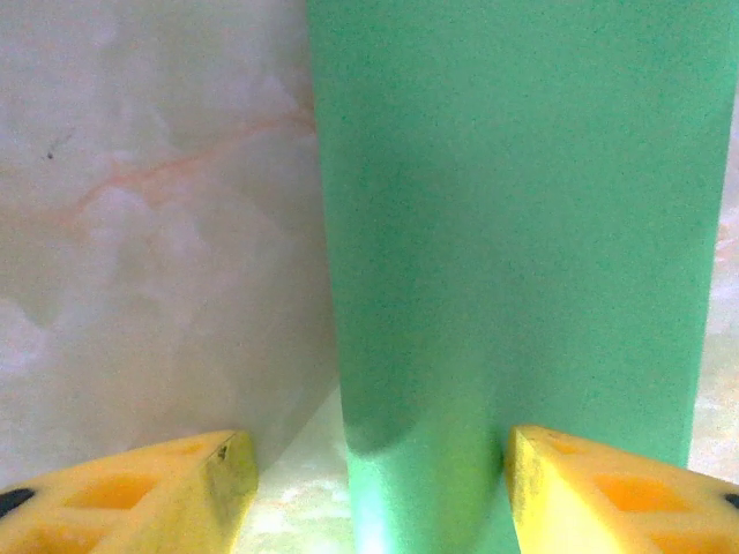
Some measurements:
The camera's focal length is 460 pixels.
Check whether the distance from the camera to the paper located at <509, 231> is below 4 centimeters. nope
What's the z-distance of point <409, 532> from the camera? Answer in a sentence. The camera depth at point <409, 532> is 9.4 centimeters.
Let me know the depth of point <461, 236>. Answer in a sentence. The range from the camera to point <461, 236> is 8.5 centimeters.
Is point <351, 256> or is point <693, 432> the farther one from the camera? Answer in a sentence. When point <351, 256> and point <693, 432> are compared by camera distance, the farther is point <693, 432>.
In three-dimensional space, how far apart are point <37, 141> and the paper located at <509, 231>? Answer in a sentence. The actual distance between point <37, 141> and the paper located at <509, 231> is close to 8.3 centimeters.
